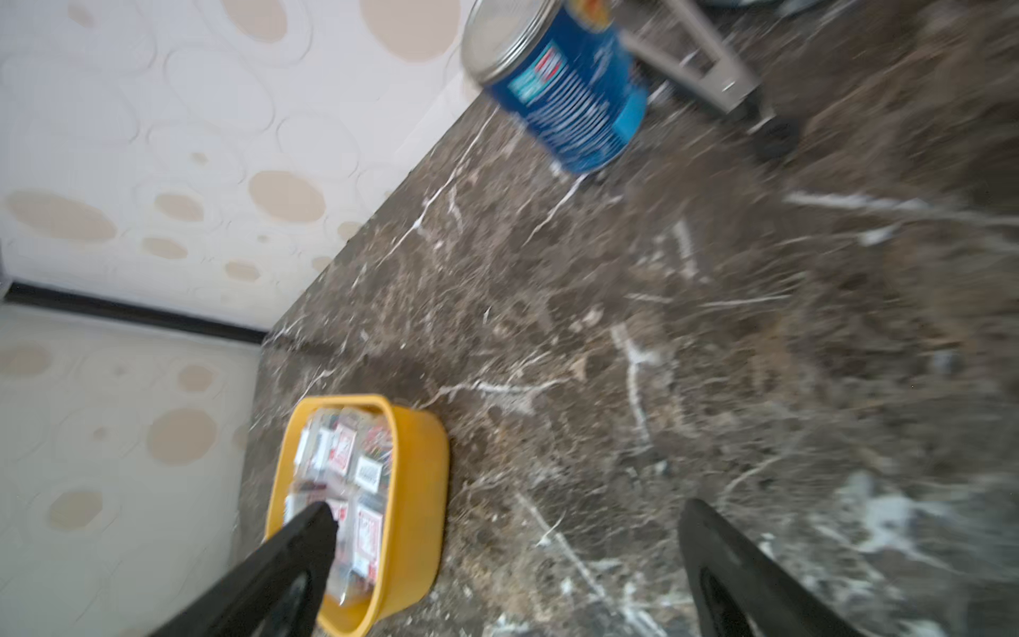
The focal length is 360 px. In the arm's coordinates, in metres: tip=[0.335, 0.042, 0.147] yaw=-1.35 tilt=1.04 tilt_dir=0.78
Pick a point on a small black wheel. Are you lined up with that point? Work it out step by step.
Small black wheel: pixel (776, 138)
Where the gripper would land, going straight down: (684, 491)
Offset right in the image ≈ 0.077 m
Offset up in the image ≈ 0.168 m
Image right, in the arm's axes = (cos(yaw), sin(yaw)) = (cos(-1.35), sin(-1.35)) = (0.219, -0.976)
Image up, in the arm's axes = (-sin(yaw), cos(yaw)) = (0.976, 0.219)
Move = offset right × image right + offset up × image up = 0.077 × (0.219, -0.976) + 0.168 × (0.976, 0.219) = (0.181, -0.038) m
Goal = tip + move = (0.335, 0.042) + (0.181, -0.038) = (0.516, 0.004) m
Length of the move = √(0.181² + (-0.038)²) = 0.185 m
Lined up (within 0.02 m)? 0.185 ≥ 0.02, so no
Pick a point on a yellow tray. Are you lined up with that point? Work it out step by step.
Yellow tray: pixel (415, 509)
Where the gripper would land, going straight down: (684, 491)
Offset right in the image ≈ -0.188 m
Offset up in the image ≈ -0.019 m
Image right, in the arm's axes = (cos(yaw), sin(yaw)) = (cos(-1.35), sin(-1.35)) = (0.219, -0.976)
Image up, in the arm's axes = (-sin(yaw), cos(yaw)) = (0.976, 0.219)
Move = offset right × image right + offset up × image up = -0.188 × (0.219, -0.976) + (-0.019) × (0.976, 0.219) = (-0.060, 0.179) m
Goal = tip + move = (0.335, 0.042) + (-0.060, 0.179) = (0.275, 0.221) m
Length of the move = √((-0.060)² + 0.179²) = 0.189 m
Lined up (within 0.02 m)? 0.189 ≥ 0.02, so no
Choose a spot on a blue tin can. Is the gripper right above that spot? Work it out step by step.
Blue tin can: pixel (543, 51)
Where the gripper would land, going straight down: (684, 491)
Offset right in the image ≈ -0.009 m
Offset up in the image ≈ 0.213 m
Image right, in the arm's axes = (cos(yaw), sin(yaw)) = (cos(-1.35), sin(-1.35)) = (0.219, -0.976)
Image up, in the arm's axes = (-sin(yaw), cos(yaw)) = (0.976, 0.219)
Move = offset right × image right + offset up × image up = -0.009 × (0.219, -0.976) + 0.213 × (0.976, 0.219) = (0.206, 0.055) m
Goal = tip + move = (0.335, 0.042) + (0.206, 0.055) = (0.541, 0.097) m
Length of the move = √(0.206² + 0.055²) = 0.213 m
Lined up (within 0.02 m)? 0.213 ≥ 0.02, so no
